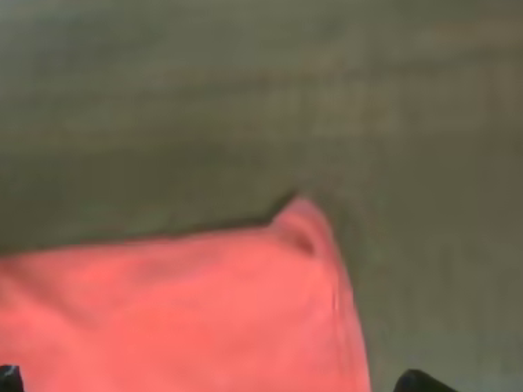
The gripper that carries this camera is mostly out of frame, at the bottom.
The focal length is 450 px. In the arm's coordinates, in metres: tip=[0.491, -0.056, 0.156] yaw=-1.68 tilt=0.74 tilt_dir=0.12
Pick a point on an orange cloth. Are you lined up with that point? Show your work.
Orange cloth: pixel (180, 338)
Where the gripper would land, going straight down: (269, 370)
Error right in the picture ≈ -0.052 m
Error up in the picture ≈ 0.016 m
Picture right, in the arm's axes = (cos(yaw), sin(yaw)) = (cos(-1.68), sin(-1.68)) = (-0.109, -0.994)
Picture up, in the arm's axes = (-sin(yaw), cos(yaw)) = (0.994, -0.109)
Move = error right × picture right + error up × picture up = -0.052 × (-0.109, -0.994) + 0.016 × (0.994, -0.109) = (0.022, 0.050) m
New position = tip + move = (0.491, -0.056) + (0.022, 0.050) = (0.513, -0.006) m
Length of the move = √(0.022² + 0.050²) = 0.055 m
Lined up (within 0.02 m)? 0.055 ≥ 0.02, so no
